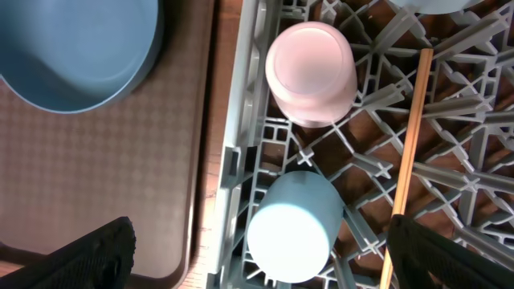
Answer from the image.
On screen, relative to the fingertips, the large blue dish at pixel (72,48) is higher.
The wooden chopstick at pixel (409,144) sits 20.0cm from the gripper's fingertips.
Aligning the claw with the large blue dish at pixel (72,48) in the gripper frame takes 22.1cm left and 4.6cm up.
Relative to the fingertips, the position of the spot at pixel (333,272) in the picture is lower.
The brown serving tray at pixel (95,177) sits 29.4cm from the gripper's fingertips.
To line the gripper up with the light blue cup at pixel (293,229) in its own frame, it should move 2.6cm right and 5.7cm down.
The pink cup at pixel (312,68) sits 11.8cm from the gripper's fingertips.
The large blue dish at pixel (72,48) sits 34.2cm from the gripper's fingertips.
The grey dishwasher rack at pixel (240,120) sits 10.7cm from the gripper's fingertips.
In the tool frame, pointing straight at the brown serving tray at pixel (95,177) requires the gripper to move down.
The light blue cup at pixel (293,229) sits 9.1cm from the gripper's fingertips.
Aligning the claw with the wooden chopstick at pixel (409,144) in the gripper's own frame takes 13.9cm right and 2.7cm down.
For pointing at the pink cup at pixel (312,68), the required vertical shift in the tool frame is up.
